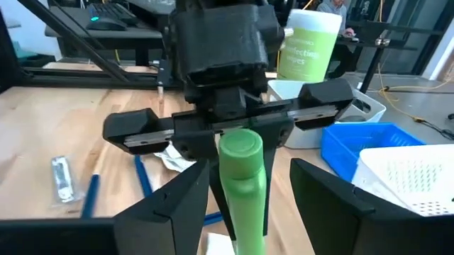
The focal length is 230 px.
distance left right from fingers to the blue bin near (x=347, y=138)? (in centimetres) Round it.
19cm to the right
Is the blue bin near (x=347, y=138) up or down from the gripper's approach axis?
Down
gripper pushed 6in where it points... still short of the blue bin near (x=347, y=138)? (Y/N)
Y
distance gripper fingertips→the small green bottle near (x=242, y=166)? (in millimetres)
About 7mm
